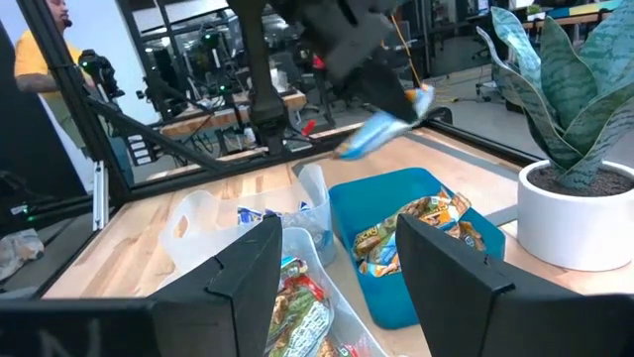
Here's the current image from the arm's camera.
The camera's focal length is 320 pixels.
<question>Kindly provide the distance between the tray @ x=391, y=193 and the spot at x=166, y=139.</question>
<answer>Approx. 52 centimetres.</answer>
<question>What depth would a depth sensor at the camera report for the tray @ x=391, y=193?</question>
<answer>Approx. 42 centimetres.</answer>
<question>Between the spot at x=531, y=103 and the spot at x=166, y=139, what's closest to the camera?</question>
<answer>The spot at x=531, y=103.</answer>
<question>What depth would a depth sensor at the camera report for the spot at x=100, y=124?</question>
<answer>Approx. 67 centimetres.</answer>
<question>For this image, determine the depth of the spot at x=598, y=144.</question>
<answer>Approx. 26 centimetres.</answer>
